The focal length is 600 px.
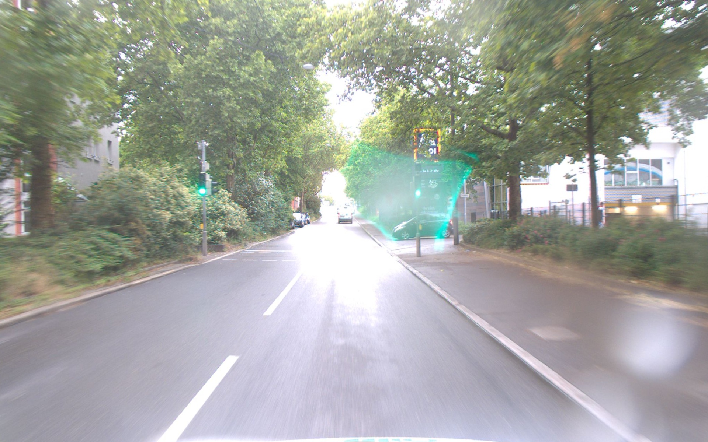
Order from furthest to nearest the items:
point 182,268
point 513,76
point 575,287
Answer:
1. point 182,268
2. point 513,76
3. point 575,287

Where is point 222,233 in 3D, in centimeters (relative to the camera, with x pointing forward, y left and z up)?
(2564, 592, -65)

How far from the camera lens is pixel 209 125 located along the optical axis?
94.9ft

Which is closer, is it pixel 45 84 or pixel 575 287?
pixel 45 84

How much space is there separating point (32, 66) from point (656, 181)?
48.1 metres

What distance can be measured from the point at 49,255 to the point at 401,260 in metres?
13.0

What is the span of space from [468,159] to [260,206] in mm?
17316

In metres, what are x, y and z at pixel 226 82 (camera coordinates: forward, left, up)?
(27.01, 6.05, 5.84)

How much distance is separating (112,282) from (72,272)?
1.52 metres

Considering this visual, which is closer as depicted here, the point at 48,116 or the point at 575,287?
the point at 48,116

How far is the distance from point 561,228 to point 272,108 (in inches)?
810

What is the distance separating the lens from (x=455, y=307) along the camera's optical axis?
10489 millimetres

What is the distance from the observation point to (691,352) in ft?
21.1

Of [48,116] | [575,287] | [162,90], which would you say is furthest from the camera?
[162,90]

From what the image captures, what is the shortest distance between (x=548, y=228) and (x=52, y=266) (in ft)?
47.2

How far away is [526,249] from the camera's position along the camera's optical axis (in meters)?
19.5

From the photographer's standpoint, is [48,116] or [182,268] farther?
[182,268]

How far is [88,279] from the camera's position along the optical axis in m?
11.5

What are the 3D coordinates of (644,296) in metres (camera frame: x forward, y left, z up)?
(10.40, -4.97, -1.32)

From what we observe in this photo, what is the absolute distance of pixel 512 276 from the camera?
14758 millimetres

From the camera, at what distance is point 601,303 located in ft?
32.4

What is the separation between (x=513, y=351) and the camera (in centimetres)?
699

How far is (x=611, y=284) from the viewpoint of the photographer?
12.1m
